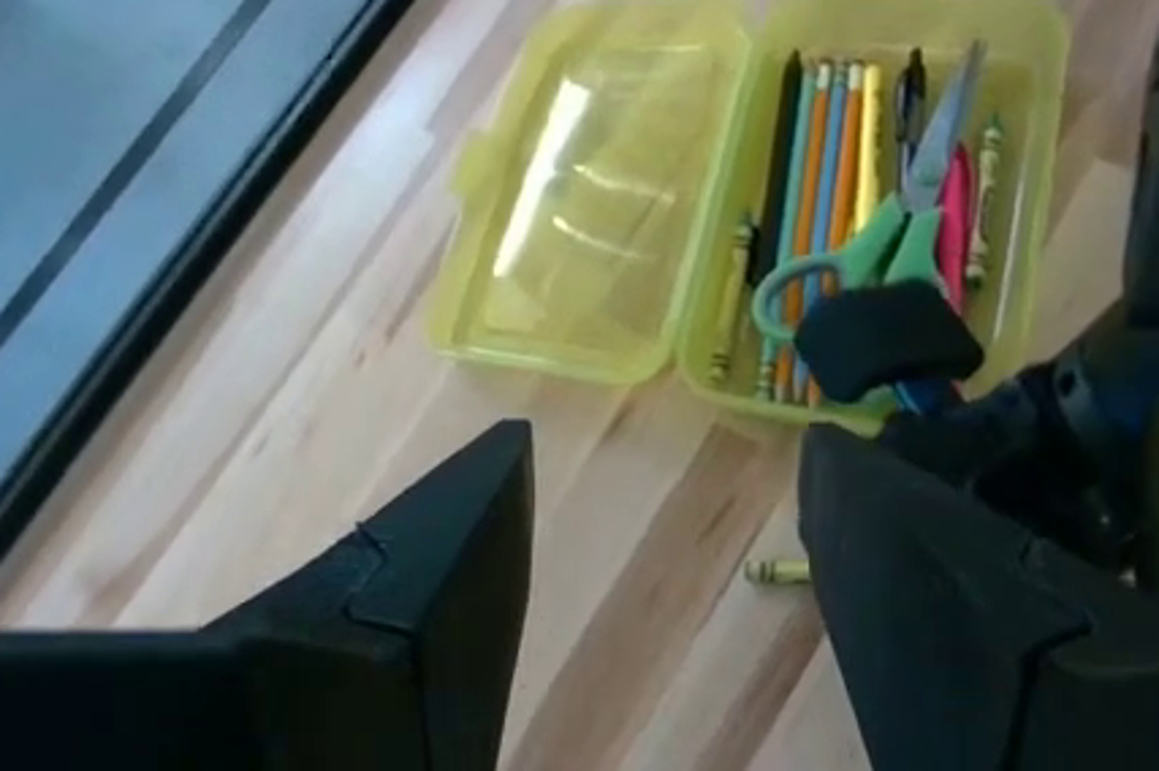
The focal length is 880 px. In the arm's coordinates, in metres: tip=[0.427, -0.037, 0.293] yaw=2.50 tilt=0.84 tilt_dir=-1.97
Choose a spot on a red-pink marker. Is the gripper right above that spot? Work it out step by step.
Red-pink marker: pixel (956, 229)
Going straight down, the gripper lands at: (811, 665)
Gap right in the image ~ 0.085 m
Gap up in the image ~ 0.177 m
Image right, in the arm's axes = (cos(yaw), sin(yaw)) = (cos(2.50), sin(2.50)) = (-0.801, 0.598)
Image up, in the arm's axes = (-sin(yaw), cos(yaw)) = (-0.598, -0.801)
Move = gap right * image right + gap up * image up = 0.085 * (-0.801, 0.598) + 0.177 * (-0.598, -0.801) = (-0.174, -0.091) m
Target = tip + move = (0.427, -0.037) + (-0.174, -0.091) = (0.253, -0.128) m
Distance to move = sqrt((-0.174)**2 + (-0.091)**2) = 0.196 m
Lined up (within 0.02 m)? 0.196 >= 0.02, so no
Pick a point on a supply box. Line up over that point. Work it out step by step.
Supply box: pixel (1005, 256)
Going straight down, the gripper lands at: (811, 665)
Gap right in the image ~ 0.103 m
Gap up in the image ~ 0.166 m
Image right, in the arm's axes = (cos(yaw), sin(yaw)) = (cos(2.50), sin(2.50)) = (-0.801, 0.598)
Image up, in the arm's axes = (-sin(yaw), cos(yaw)) = (-0.598, -0.801)
Move = gap right * image right + gap up * image up = 0.103 * (-0.801, 0.598) + 0.166 * (-0.598, -0.801) = (-0.182, -0.071) m
Target = tip + move = (0.427, -0.037) + (-0.182, -0.071) = (0.245, -0.108) m
Distance to move = sqrt((-0.182)**2 + (-0.071)**2) = 0.195 m
Already lined up (within 0.02 m)? 0.195 >= 0.02, so no
